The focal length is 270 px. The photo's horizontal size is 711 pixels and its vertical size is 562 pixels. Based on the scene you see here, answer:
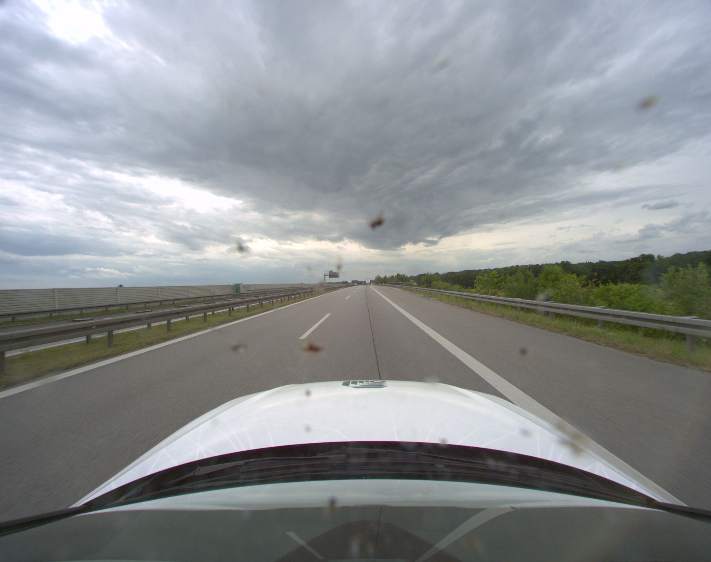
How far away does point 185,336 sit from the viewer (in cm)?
815

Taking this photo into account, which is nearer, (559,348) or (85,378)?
(85,378)

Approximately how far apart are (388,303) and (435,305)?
11.1ft

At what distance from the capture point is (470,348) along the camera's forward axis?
5961 mm

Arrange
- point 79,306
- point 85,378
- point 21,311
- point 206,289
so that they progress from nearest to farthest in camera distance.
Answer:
1. point 85,378
2. point 21,311
3. point 79,306
4. point 206,289

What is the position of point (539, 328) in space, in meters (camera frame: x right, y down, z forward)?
(5.53, 1.49, 8.23)

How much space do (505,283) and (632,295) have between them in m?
12.9

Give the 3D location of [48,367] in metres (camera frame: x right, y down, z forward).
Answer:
(-6.13, 1.70, 5.23)

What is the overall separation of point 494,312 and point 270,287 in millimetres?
58454

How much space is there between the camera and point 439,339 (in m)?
6.94

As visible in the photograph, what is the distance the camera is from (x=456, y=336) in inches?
284

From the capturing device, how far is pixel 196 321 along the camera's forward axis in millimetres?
11209

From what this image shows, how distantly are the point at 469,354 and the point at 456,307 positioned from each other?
10.0 m

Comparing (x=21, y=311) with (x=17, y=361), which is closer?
(x=17, y=361)

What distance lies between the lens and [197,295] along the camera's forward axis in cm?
3700

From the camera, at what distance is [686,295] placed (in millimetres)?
7785

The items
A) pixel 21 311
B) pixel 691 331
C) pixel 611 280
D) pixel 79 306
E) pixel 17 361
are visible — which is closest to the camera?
pixel 691 331

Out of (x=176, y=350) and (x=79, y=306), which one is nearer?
(x=176, y=350)

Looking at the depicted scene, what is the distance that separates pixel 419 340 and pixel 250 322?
712 centimetres

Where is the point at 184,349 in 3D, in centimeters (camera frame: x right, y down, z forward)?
(-419, 165, 633)

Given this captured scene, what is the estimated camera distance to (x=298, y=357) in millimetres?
5500

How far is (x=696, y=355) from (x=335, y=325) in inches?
330

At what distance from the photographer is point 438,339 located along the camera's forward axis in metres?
6.87
